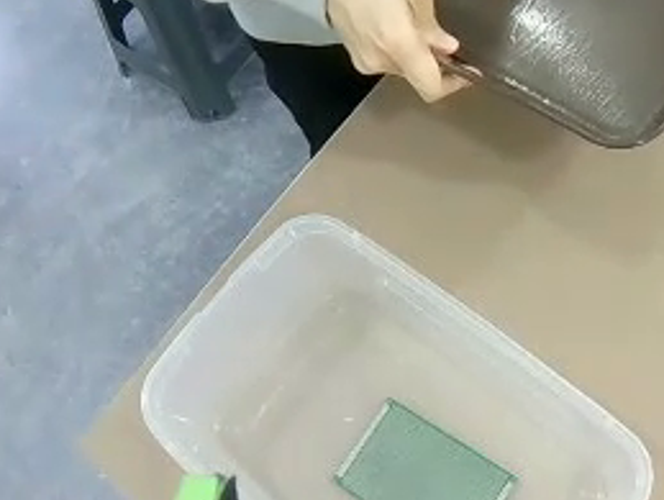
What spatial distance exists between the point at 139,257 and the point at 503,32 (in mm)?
1295

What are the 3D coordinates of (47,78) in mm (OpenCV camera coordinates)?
(-666, -384, 2051)

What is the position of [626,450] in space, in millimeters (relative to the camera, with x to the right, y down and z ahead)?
(189, 133, 574)

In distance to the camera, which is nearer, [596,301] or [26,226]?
[596,301]

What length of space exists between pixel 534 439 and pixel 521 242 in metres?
0.167

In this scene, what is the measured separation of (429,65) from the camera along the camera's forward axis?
0.590 m

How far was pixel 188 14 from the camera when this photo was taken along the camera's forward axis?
5.522 feet

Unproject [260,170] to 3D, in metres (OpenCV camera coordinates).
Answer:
(-0.146, -0.157, 1.851)

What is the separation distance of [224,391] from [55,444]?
1.114m

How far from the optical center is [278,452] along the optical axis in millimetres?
722

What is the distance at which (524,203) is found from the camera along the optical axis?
0.764 m

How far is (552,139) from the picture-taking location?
783mm

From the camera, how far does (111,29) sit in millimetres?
1872

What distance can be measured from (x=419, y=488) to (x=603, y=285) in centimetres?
22.0

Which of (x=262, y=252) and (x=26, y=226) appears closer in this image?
(x=262, y=252)

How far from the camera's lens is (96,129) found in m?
1.964

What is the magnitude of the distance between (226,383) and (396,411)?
134 millimetres

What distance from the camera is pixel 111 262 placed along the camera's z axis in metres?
1.830

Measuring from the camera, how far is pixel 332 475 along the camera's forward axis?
70.8 centimetres

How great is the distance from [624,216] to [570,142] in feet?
0.275
